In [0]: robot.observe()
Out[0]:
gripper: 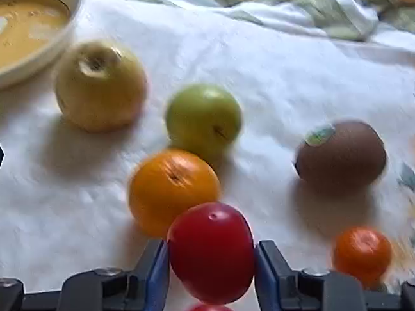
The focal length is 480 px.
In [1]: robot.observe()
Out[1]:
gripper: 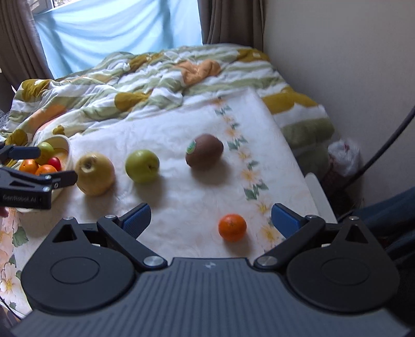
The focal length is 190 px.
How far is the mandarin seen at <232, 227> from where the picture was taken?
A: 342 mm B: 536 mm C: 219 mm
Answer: C
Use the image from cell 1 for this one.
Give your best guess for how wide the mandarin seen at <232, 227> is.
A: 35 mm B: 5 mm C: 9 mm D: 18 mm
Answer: A
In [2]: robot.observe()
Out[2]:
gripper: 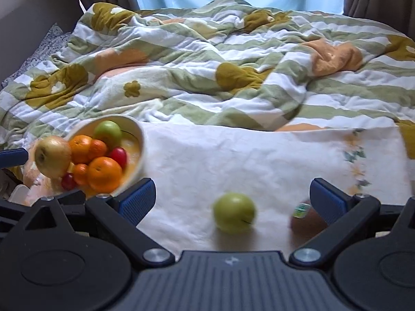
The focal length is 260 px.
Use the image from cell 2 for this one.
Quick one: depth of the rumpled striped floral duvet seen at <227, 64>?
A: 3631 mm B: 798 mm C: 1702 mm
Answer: B
